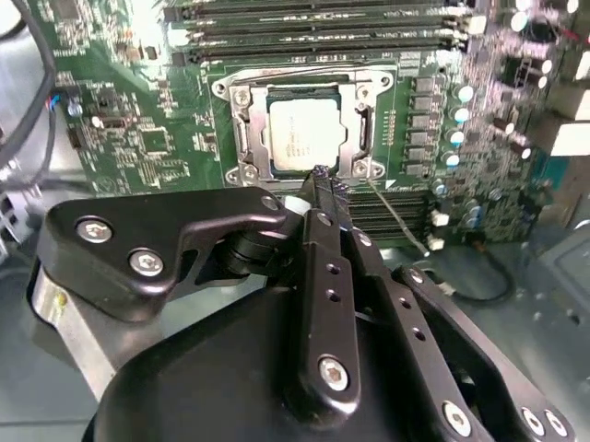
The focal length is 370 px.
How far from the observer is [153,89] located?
209mm

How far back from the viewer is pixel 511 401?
0.079 meters

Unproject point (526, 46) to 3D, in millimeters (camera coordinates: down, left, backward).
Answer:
(-95, -128, -198)

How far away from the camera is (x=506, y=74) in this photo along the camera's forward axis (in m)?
0.205

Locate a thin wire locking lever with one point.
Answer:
[397,219]

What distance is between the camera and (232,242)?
4.15 inches

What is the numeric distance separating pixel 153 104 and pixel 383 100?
0.443 feet

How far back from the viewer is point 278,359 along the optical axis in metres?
0.069

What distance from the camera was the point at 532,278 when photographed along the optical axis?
0.220m

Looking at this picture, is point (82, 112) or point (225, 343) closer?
point (225, 343)

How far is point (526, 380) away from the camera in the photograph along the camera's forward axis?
89 millimetres

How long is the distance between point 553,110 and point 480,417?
19.4 centimetres

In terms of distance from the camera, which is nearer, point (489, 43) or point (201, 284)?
point (201, 284)

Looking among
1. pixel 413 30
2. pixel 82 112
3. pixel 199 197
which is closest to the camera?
pixel 199 197

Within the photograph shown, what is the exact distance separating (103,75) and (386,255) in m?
0.216

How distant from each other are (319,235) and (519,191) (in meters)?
0.202

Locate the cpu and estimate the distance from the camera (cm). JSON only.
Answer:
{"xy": [304, 133], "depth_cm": 21.5}

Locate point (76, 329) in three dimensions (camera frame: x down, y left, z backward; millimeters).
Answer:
(21, 41, -68)

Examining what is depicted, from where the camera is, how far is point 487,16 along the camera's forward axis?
0.622 ft
